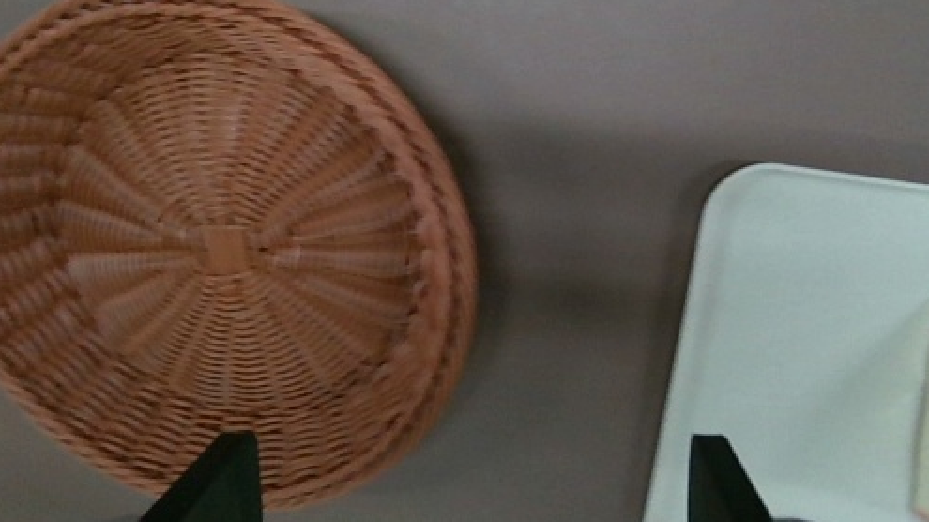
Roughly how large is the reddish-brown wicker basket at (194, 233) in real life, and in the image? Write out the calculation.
Actual size ≈ 28.9 cm
Edges: (38, 15), (374, 471)
Size in pixels = √((374 − 38)² + (471 − 15)²) = 566 px
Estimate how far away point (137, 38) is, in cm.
37.4
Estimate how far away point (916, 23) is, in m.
0.38
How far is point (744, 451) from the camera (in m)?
0.44
